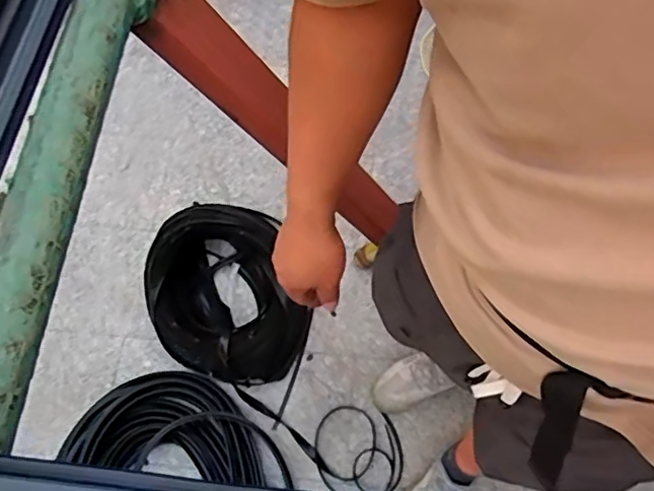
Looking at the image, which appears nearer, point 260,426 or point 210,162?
point 260,426

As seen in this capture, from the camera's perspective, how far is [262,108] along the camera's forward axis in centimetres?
71.1

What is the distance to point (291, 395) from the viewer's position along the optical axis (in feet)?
4.661

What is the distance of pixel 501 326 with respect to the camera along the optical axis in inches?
17.19

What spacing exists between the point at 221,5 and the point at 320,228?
5.265ft

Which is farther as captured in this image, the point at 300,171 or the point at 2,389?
the point at 300,171

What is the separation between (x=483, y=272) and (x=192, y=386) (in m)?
1.196

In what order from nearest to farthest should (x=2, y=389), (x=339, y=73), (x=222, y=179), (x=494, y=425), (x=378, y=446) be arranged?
(x=2, y=389) < (x=339, y=73) < (x=494, y=425) < (x=378, y=446) < (x=222, y=179)

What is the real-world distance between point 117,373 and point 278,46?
3.589 feet

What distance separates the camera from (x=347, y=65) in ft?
1.562

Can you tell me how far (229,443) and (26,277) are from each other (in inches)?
41.60

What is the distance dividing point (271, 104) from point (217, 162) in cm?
100.9

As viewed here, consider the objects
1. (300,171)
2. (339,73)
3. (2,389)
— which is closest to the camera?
(2,389)

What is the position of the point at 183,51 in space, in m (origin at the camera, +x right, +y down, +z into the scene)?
(-0.151, -0.204, 0.617)

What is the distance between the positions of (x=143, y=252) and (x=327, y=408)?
0.656m

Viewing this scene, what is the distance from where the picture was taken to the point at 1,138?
458 millimetres

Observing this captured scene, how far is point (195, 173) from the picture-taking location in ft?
5.525

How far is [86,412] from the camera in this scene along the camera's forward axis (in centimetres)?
140.2

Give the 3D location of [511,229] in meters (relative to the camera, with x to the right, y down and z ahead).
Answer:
(0.107, -0.009, 0.333)

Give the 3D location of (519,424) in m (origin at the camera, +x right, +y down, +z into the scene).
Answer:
(0.224, 0.208, 0.668)

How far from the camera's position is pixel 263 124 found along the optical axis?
72.4cm

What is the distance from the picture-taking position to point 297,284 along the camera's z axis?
2.153 feet

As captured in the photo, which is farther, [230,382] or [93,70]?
[230,382]
